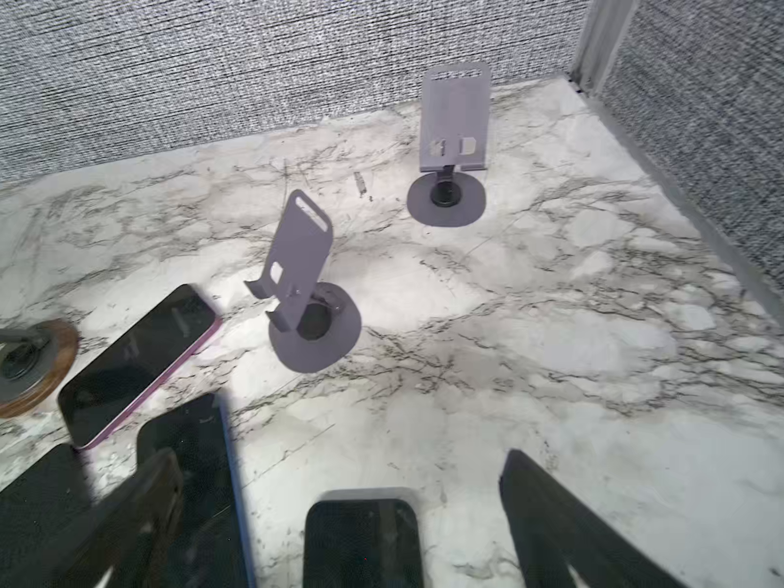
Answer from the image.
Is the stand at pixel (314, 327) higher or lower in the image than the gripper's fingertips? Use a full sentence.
In the image, the stand at pixel (314, 327) appears higher than the gripper's fingertips.
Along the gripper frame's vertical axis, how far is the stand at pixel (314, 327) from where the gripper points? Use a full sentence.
For the arm to point straight at the stand at pixel (314, 327), its up/down shift in the gripper's frame is 7.6cm down.
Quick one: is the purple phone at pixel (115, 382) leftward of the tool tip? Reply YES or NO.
YES
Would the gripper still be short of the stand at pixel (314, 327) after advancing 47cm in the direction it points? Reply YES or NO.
NO
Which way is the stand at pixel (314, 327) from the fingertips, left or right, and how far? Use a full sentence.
Measured sideways from the fingers, the position of the stand at pixel (314, 327) is 2.8cm to the left.
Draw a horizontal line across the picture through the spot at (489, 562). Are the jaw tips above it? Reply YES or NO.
YES.
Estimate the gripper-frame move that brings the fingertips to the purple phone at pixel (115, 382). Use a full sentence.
The fingertips will meet the purple phone at pixel (115, 382) after a gripper-frame move of 21.2cm to the left, 12.2cm down and 16.9cm forward.
